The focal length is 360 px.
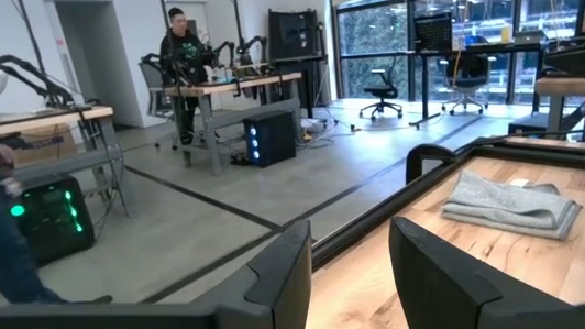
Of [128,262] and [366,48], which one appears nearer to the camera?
[128,262]

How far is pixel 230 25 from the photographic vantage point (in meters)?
4.568

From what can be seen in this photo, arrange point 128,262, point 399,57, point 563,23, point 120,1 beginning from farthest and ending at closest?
1. point 120,1
2. point 399,57
3. point 563,23
4. point 128,262

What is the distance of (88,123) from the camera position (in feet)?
9.076

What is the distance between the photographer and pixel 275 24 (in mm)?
4249

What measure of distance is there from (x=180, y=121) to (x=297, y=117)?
4.146 ft

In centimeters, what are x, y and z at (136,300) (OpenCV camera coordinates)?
(-78.1, 68.9, 182.3)

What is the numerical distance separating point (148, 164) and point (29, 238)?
207.5 centimetres

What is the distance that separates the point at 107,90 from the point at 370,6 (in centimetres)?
440.9

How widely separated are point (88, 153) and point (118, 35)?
368.9 centimetres

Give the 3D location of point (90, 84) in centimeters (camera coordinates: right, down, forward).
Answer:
(-336.4, -133.9, 617.6)

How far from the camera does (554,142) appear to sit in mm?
732

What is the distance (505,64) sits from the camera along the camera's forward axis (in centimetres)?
431.3

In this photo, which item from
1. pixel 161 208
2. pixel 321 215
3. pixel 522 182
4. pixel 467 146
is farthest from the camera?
pixel 161 208

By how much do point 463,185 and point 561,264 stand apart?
0.658 ft

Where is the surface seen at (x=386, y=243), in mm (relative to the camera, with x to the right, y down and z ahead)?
(125, 105, 461)

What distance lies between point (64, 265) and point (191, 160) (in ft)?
7.049

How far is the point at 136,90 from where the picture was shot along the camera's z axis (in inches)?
226.54

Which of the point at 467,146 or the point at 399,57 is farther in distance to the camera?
the point at 399,57

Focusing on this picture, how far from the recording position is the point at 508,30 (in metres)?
3.737

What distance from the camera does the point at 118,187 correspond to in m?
2.897

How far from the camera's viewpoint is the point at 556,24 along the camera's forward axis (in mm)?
3789

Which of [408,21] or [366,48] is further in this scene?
[366,48]
